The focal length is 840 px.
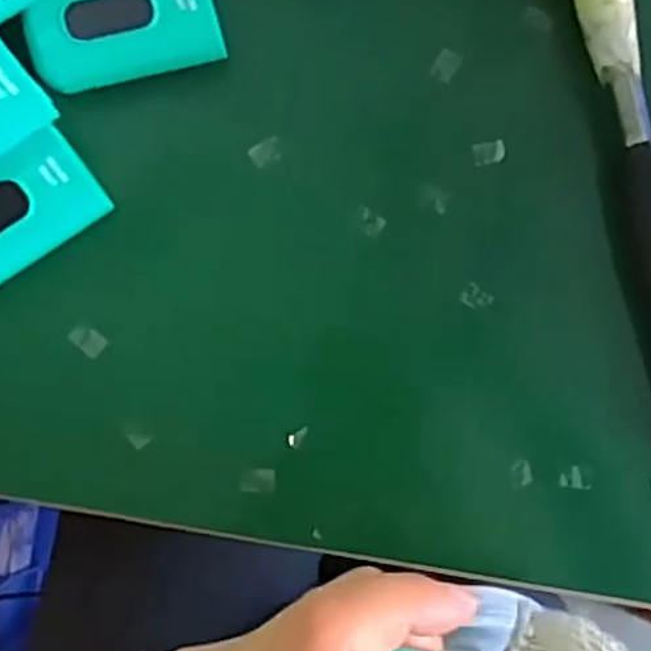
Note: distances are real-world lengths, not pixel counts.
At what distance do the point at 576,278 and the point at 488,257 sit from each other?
36 mm

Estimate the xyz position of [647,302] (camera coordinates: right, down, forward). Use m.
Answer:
(0.128, -0.009, 0.320)

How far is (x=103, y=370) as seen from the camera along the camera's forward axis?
32.4 cm

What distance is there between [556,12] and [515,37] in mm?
19

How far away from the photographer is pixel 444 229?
1.077ft

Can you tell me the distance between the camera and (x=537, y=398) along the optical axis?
1.069 feet

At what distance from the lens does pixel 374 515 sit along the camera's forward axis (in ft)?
1.05

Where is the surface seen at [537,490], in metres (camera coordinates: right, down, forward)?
(0.084, 0.065, 0.322)

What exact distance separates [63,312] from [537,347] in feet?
0.59

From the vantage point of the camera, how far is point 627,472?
32.1 centimetres

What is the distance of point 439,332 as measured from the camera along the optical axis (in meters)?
0.33

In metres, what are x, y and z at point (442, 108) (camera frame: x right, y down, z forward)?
(0.047, -0.085, 0.332)

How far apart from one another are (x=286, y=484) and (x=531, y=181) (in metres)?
0.15

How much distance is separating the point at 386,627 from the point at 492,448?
5.77 inches

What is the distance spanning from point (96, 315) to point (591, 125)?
0.664 ft

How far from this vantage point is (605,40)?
0.32m

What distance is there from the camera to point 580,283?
0.33 meters

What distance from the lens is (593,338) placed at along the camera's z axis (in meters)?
0.33
